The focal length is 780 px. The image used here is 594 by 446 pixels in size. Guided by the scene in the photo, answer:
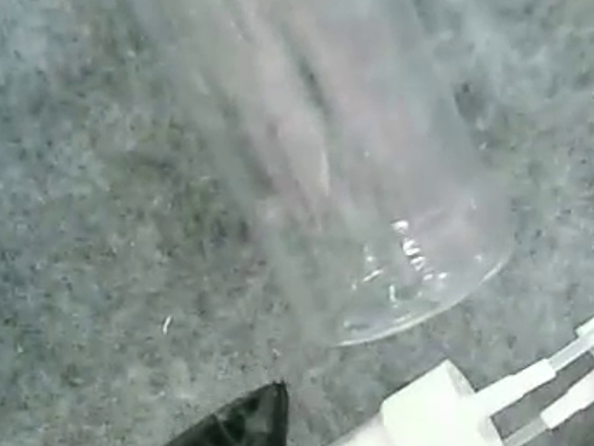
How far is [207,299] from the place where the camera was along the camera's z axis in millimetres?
169

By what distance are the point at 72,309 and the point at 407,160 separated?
78mm

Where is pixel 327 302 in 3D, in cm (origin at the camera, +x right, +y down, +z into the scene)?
(0.7, 1.7, 16.8)

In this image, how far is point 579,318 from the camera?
6.62 inches

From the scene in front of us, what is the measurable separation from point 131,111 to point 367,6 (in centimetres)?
5.2

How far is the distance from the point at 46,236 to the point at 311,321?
0.06 meters

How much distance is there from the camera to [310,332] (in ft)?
0.56

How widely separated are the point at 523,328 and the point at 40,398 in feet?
0.35

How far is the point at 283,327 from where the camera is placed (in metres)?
0.17

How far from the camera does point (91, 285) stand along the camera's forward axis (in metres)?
0.17

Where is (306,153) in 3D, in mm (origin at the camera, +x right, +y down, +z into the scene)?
(2, -14, 164)

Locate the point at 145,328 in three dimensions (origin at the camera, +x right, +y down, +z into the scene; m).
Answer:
(-0.033, 0.023, 0.170)

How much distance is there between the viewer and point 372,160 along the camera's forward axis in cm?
16.5

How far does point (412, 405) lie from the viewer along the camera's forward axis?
163mm

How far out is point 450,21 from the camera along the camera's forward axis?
0.16m

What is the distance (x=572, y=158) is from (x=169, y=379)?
0.10 m

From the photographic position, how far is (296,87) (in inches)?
6.43

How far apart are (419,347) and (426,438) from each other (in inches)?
0.80
